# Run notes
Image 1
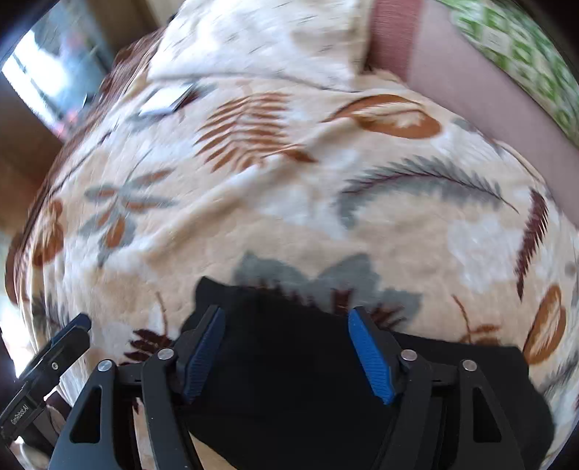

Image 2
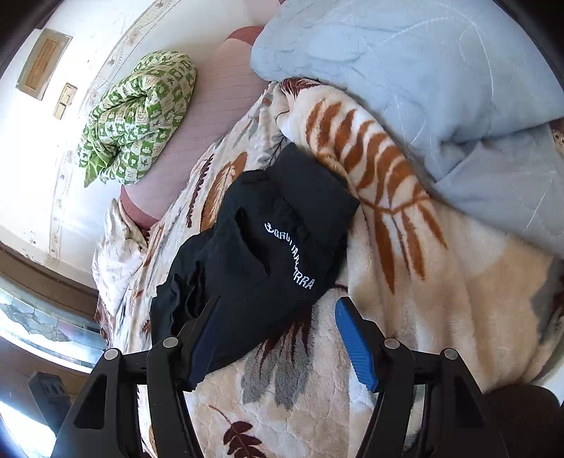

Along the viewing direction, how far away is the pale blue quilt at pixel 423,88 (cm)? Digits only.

8.6

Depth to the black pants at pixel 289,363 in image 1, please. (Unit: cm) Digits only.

13.6

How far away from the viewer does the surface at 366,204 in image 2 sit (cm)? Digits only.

14.0

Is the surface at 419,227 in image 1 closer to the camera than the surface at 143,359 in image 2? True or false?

false

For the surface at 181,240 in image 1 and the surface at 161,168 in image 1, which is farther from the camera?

surface at 161,168 in image 1

